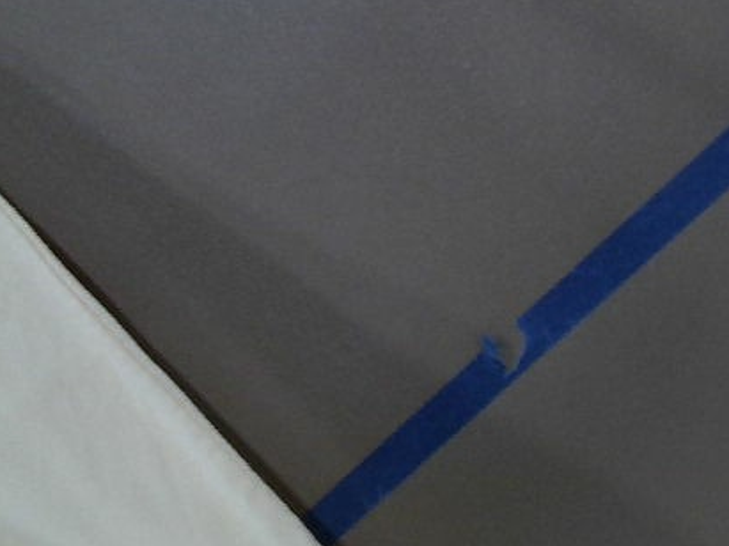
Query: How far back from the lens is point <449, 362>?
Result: 0.194 meters.
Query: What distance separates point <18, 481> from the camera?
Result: 0.206 meters.
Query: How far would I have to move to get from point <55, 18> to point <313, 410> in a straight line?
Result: 0.119 meters.
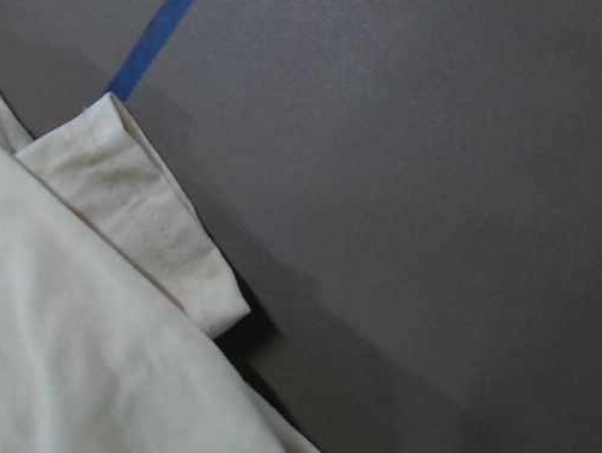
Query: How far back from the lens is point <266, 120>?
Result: 0.186 meters.
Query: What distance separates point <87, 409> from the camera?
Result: 0.176 meters.
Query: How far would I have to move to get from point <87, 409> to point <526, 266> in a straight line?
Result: 0.141 meters.
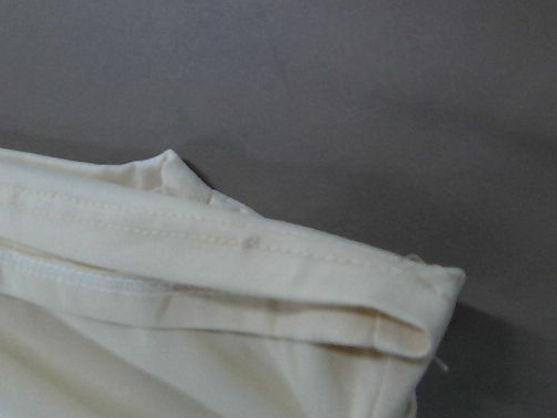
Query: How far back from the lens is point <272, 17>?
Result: 0.167 meters.
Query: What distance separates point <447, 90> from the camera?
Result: 0.150 meters.
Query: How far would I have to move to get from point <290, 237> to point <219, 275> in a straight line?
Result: 0.027 meters.
